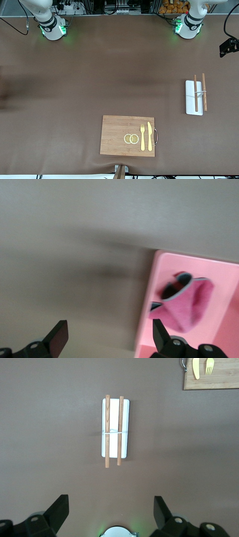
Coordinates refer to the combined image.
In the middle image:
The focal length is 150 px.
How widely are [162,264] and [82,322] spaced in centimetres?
29.7

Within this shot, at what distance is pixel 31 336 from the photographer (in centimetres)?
47.9

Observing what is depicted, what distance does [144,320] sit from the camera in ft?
1.032

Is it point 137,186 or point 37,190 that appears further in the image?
point 37,190

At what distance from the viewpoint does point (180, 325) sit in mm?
364

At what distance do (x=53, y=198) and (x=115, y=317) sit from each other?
360mm

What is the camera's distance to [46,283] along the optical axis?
419 millimetres

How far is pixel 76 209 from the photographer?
1.160 ft

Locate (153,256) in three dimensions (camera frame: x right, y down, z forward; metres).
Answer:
(0.083, -0.033, 0.371)

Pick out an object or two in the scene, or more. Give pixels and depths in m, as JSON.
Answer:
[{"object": "bin", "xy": [194, 258], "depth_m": 0.363}, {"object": "cloth", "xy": [190, 306], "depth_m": 0.354}]

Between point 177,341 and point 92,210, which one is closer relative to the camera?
point 177,341

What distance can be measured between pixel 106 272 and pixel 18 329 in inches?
14.32

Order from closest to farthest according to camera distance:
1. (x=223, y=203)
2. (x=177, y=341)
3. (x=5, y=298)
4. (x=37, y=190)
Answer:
(x=177, y=341) < (x=223, y=203) < (x=37, y=190) < (x=5, y=298)

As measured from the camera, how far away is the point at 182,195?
326 millimetres

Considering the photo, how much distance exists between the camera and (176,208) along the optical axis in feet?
1.096

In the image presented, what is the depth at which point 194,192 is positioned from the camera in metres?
0.322

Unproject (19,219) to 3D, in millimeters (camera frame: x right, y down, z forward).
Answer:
(-261, -130, 372)

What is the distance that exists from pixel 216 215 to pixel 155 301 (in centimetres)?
25.9
